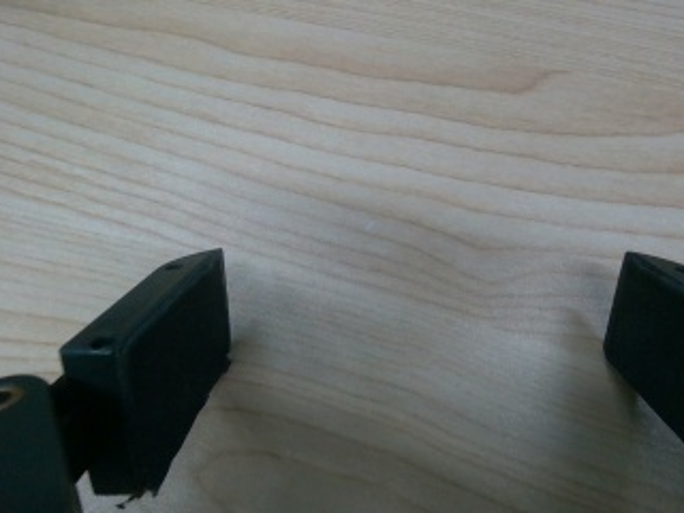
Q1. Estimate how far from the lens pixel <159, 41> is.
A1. Approximately 6.0 inches.

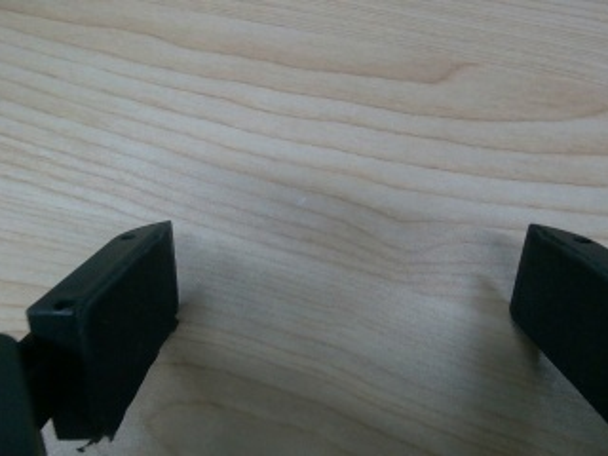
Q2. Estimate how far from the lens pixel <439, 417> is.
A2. Approximately 3.6 inches.

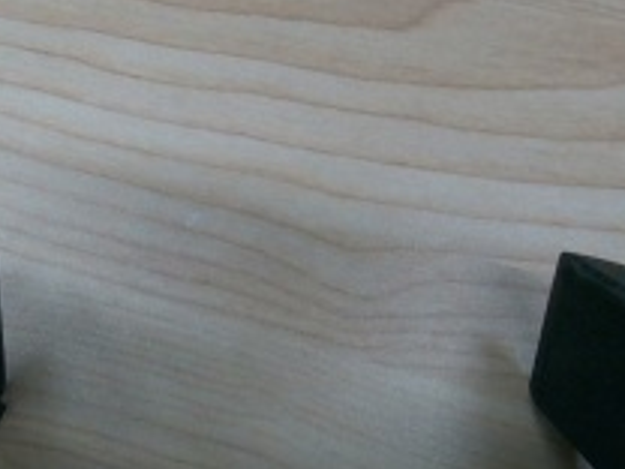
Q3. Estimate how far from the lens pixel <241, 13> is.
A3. Approximately 5.5 inches.

